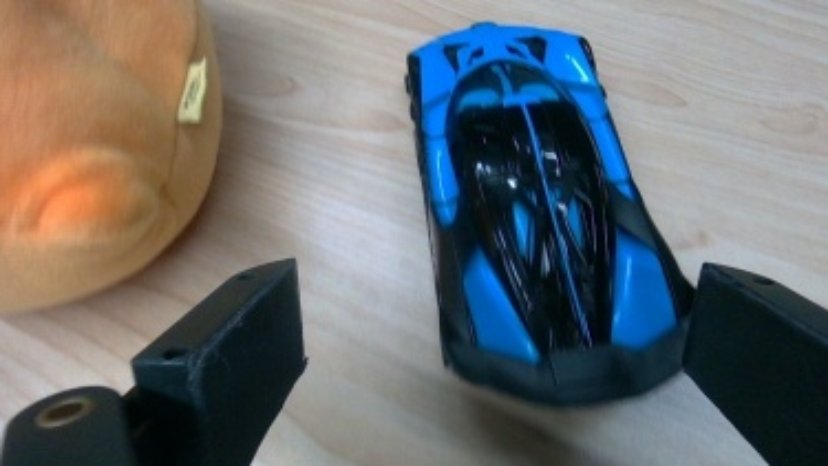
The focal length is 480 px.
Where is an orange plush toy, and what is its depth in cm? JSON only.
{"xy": [100, 93], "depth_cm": 11.0}
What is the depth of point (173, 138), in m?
0.13
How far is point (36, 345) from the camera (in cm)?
15.0
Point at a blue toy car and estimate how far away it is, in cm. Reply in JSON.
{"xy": [564, 292], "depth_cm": 12.2}
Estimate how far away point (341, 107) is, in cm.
19.2
